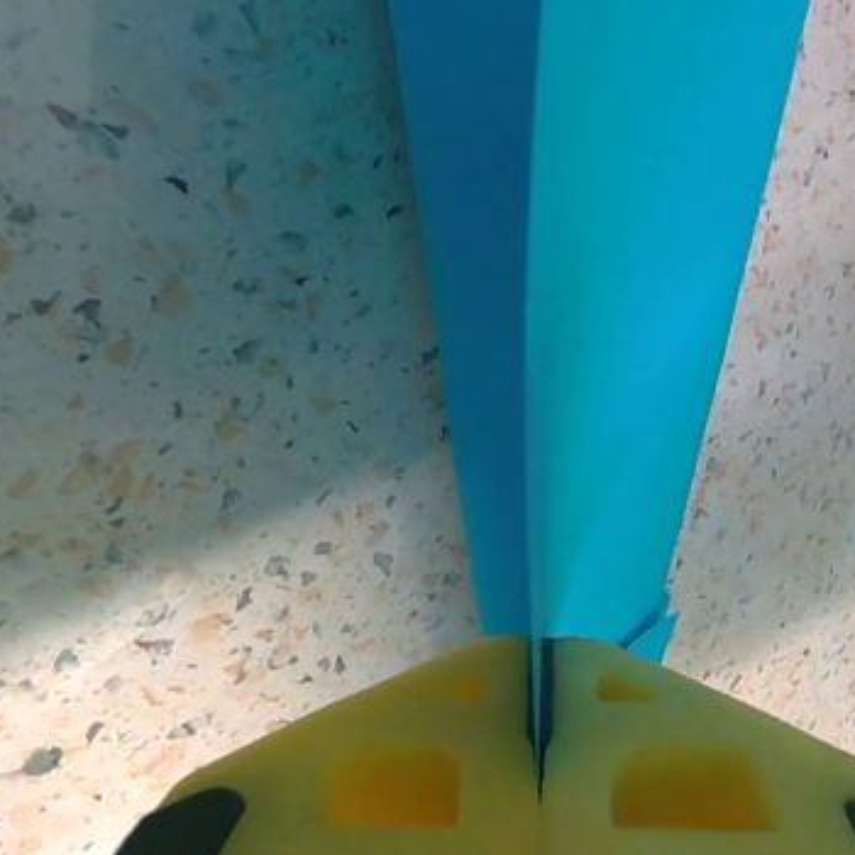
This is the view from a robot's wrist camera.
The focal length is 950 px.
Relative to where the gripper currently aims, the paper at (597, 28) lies 0.5 centimetres to the right and 5.5 centimetres up.
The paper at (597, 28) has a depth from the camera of 10.7 centimetres.
